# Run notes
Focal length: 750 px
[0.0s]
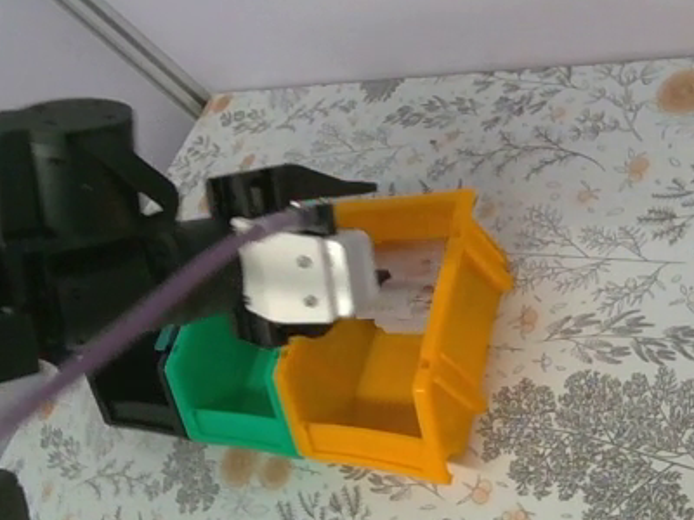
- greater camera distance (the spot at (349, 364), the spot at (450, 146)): The spot at (450, 146).
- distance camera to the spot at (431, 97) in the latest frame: 68.2cm.
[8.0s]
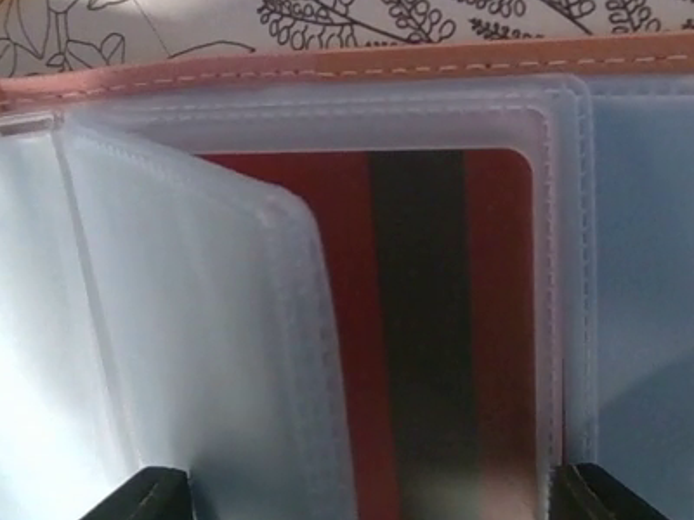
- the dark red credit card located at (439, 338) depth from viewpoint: 8.6cm.
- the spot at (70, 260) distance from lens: 9.9cm.
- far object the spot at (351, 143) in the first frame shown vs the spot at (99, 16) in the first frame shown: The spot at (99, 16) in the first frame shown.
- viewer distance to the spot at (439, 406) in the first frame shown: 44.2cm.
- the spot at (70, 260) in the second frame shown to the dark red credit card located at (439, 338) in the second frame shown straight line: 5.0cm.
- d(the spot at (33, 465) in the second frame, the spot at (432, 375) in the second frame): 6.6cm.
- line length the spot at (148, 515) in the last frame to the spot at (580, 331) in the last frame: 5.1cm.
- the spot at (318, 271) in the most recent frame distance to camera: 7.6cm.
